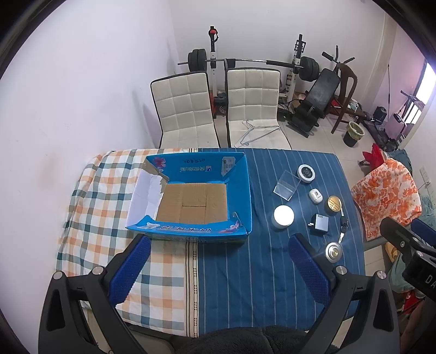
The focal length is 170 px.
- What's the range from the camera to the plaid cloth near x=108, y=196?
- 0.568 metres
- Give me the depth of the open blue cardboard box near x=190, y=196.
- 0.553 metres
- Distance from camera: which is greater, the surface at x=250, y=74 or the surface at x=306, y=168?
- the surface at x=250, y=74
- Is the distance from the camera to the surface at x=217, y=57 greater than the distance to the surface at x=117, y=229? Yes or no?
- yes
